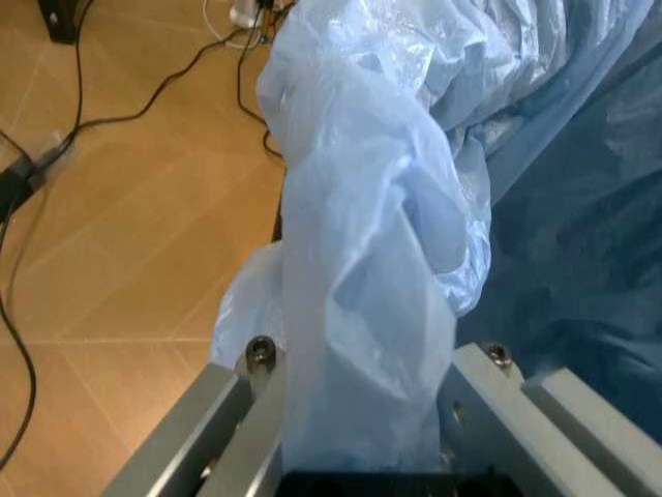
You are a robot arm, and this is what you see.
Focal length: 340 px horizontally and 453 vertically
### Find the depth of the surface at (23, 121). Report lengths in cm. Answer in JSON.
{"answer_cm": 79.3}

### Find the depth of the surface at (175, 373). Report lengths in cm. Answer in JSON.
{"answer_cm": 66.3}

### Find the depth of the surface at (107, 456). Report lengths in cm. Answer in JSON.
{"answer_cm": 58.0}

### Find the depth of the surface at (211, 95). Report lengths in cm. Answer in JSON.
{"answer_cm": 97.6}

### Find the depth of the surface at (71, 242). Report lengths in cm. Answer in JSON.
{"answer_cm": 70.9}

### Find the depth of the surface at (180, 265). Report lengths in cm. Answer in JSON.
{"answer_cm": 74.9}

